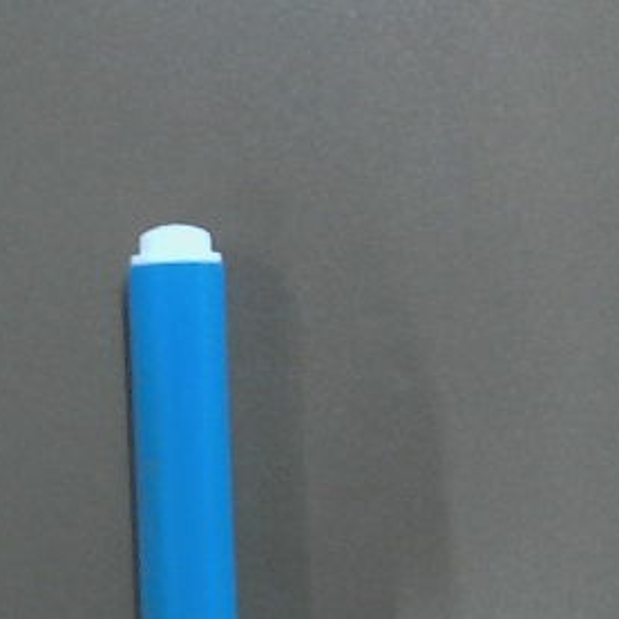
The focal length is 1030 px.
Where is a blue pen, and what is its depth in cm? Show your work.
Position in the image: (175, 275)
Edges: (136, 525), (230, 522)
Apparent span = √((230 − 136)² + (525 − 522)²) = 94 px
Actual span ≈ 1.4 cm
Distance = focal length × actual span / apparent span = 1030 × 1.4 / 94 = 15.3 cm
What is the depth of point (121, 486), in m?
0.17
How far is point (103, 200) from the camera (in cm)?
17.2
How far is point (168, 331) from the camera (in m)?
0.15
